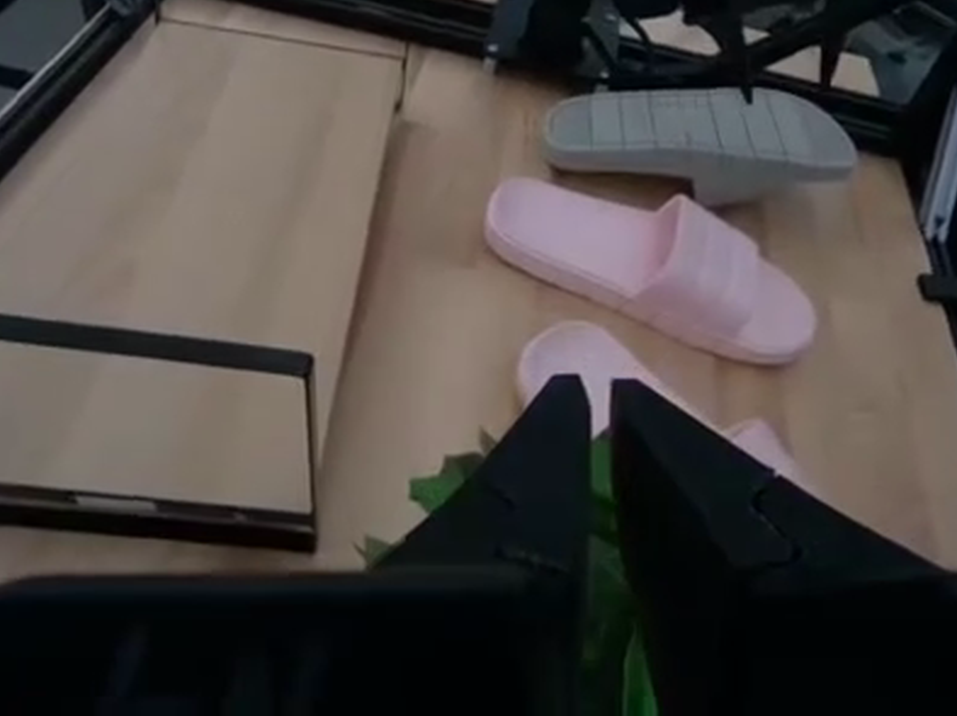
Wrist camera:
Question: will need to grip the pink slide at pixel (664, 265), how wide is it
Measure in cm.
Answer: Around 9.4 centimeters across.

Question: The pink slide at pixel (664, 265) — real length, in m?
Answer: Approximately 0.257 meters.

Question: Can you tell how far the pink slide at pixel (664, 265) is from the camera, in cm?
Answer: 55.7 centimeters or so.

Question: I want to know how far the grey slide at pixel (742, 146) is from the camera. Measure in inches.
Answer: Somewhere near 24.9 inches.

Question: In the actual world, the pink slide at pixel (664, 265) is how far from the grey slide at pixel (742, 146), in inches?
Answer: About 5.7 inches apart.

